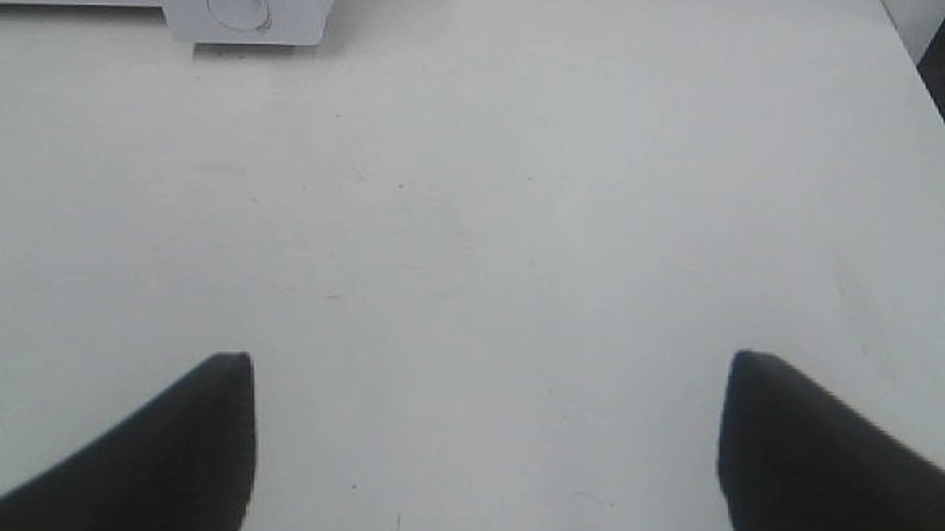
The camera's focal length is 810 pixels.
### Dragging the round button at <238, 5> to the right in the image: toward the centre or away from the centre?
Toward the centre

### With the camera held level facing south, which way from centre lies the round button at <238, 5>, east or west?
East

